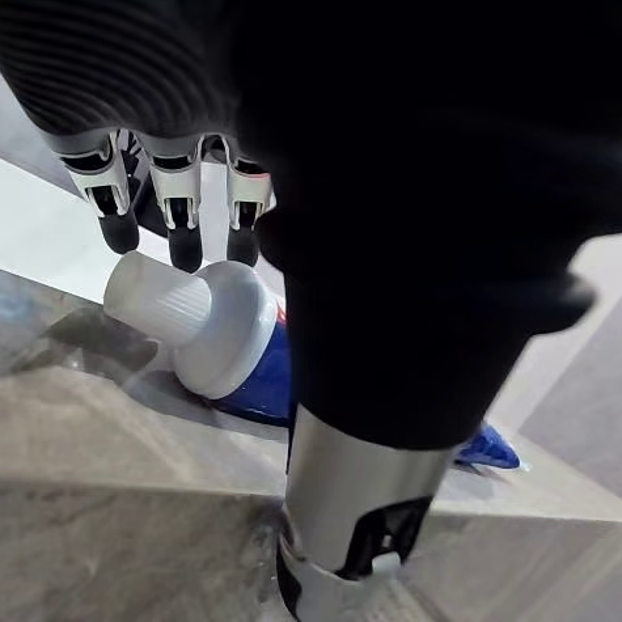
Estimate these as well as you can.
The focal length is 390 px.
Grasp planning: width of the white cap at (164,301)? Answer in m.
0.020 metres
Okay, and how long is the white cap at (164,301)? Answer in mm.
30 millimetres
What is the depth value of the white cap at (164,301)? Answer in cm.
11.2 centimetres
